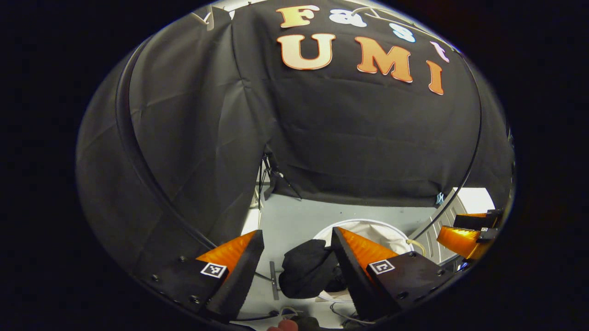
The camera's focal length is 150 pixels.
Relative to the camera, is point column 253, row 222 nearer than point column 401, row 148? Return a boolean. -> False
i need the depth for point column 280, row 219
Use centimeters. -> 127.5
Would you say point column 347, row 159 sits under 40 centimetres away from the camera? Return a boolean. -> False
I need to know which of point column 278, row 165 and point column 221, row 73 is farther from the camera. -> point column 278, row 165
Need depth of point column 366, row 253 from the camera. Use centimeters. -> 8.6
Compute the norm of the vector from point column 221, row 73 to point column 401, row 148. Use centimeters. -> 124.5
